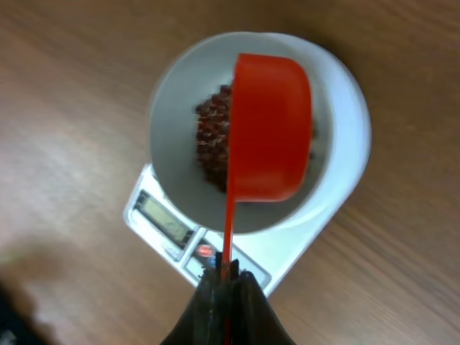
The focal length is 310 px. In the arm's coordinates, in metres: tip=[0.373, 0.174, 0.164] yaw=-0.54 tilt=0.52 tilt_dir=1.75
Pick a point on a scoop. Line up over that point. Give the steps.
Scoop: pixel (273, 108)
Spot straight below the gripper: (302, 214)
Error right in the image: about 0.009 m, after correcting for the viewing angle (in raw pixels, the point is left of the landing spot)
Error up in the image: about 0.055 m
Image right, in the arm's axes = (cos(yaw), sin(yaw)) = (cos(-0.54), sin(-0.54)) = (0.858, -0.514)
Image up, in the arm's axes = (-sin(yaw), cos(yaw)) = (0.514, 0.858)
Move = error right * image right + error up * image up = 0.009 * (0.858, -0.514) + 0.055 * (0.514, 0.858) = (0.036, 0.043) m
Target = tip + move = (0.373, 0.174) + (0.036, 0.043) = (0.409, 0.217) m
Length of the move = sqrt(0.036^2 + 0.043^2) = 0.056 m
Lined up before the move (within 0.02 m)? 0.056 >= 0.02, so no
